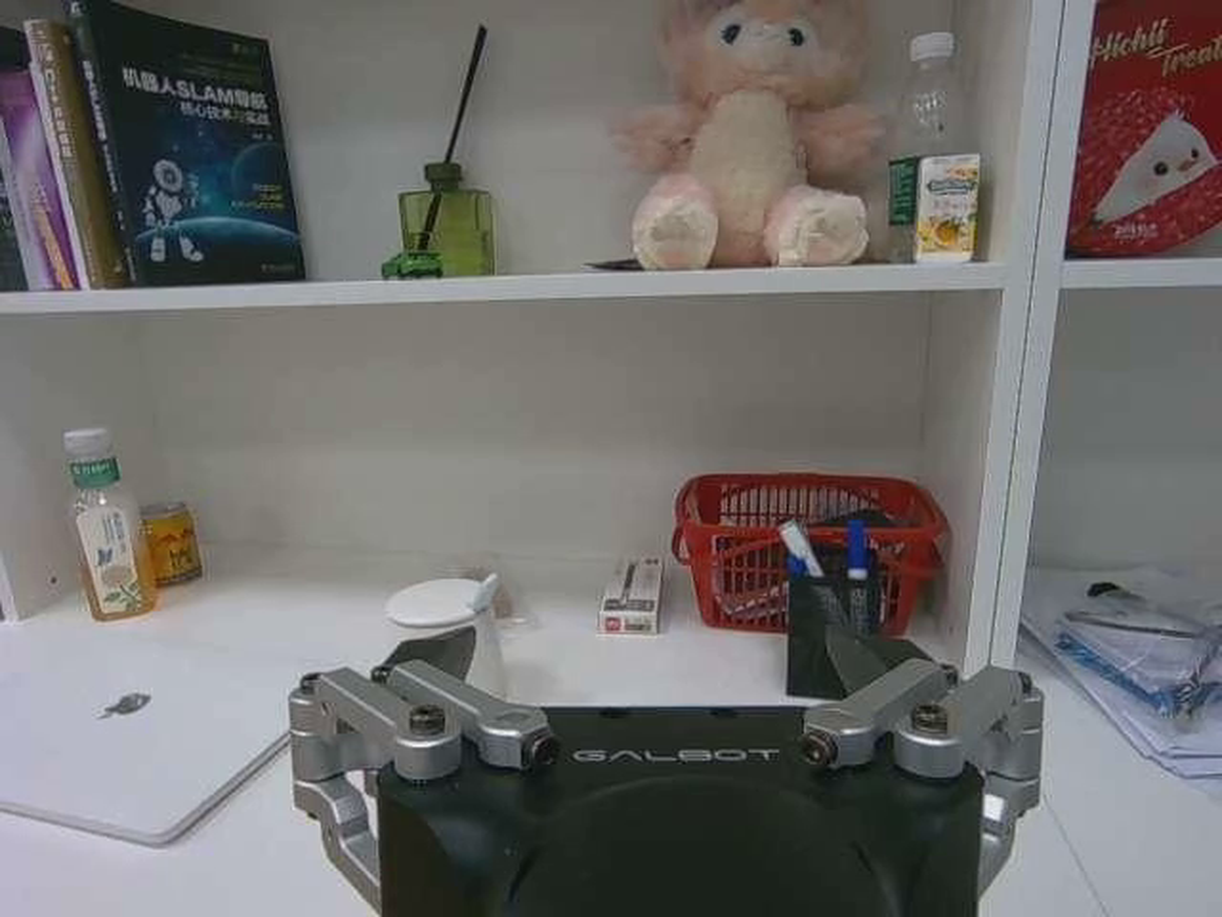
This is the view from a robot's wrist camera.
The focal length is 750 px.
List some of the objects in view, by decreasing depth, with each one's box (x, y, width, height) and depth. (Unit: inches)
- yellow can: [141, 502, 61, 84], 33.9 in
- green glass diffuser bottle: [399, 162, 97, 115], 31.7 in
- plastic tea bottle: [63, 428, 94, 193], 30.8 in
- dark blue book: [0, 178, 27, 114], 30.4 in
- dark blue book: [65, 0, 241, 287], 29.7 in
- small white box: [598, 558, 66, 78], 29.5 in
- red plastic basket: [672, 474, 275, 162], 27.3 in
- pink plush toy: [617, 0, 265, 269], 25.8 in
- red snack bag: [1067, 0, 155, 256], 25.3 in
- black pen holder: [787, 548, 141, 151], 23.6 in
- white mug: [388, 575, 118, 122], 23.1 in
- white laptop: [0, 625, 302, 221], 22.7 in
- yellow juice carton: [913, 155, 68, 109], 22.4 in
- plastic tea bottle: [888, 32, 93, 232], 22.3 in

